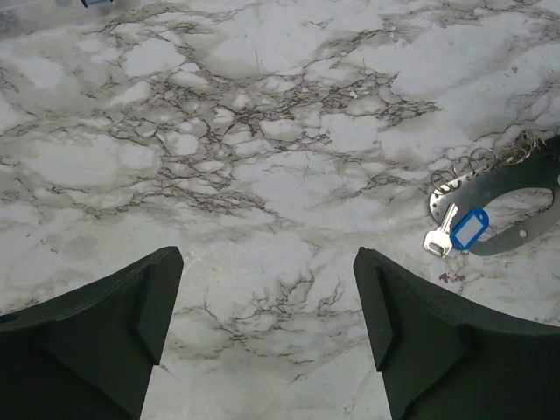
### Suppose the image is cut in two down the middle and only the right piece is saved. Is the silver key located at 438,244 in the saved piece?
yes

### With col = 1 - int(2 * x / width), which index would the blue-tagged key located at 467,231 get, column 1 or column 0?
column 0

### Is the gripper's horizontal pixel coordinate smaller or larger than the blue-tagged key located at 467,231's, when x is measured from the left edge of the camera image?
smaller

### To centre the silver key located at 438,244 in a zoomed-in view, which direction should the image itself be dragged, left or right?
left

